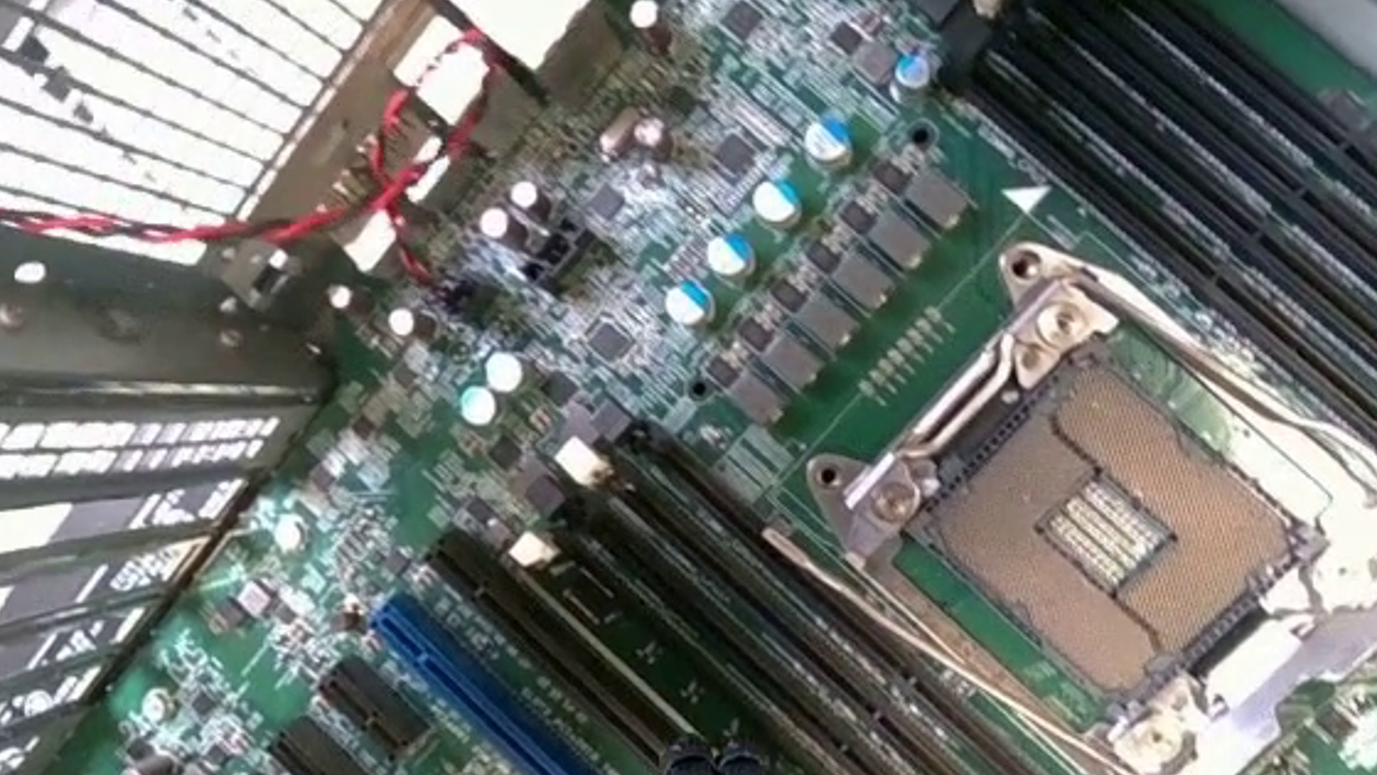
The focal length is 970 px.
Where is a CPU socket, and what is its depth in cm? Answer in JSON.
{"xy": [1112, 525], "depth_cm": 18.9}
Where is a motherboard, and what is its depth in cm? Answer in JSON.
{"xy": [670, 353], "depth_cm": 20.4}
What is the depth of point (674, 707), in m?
0.208
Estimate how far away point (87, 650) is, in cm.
22.0
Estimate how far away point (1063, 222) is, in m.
0.187
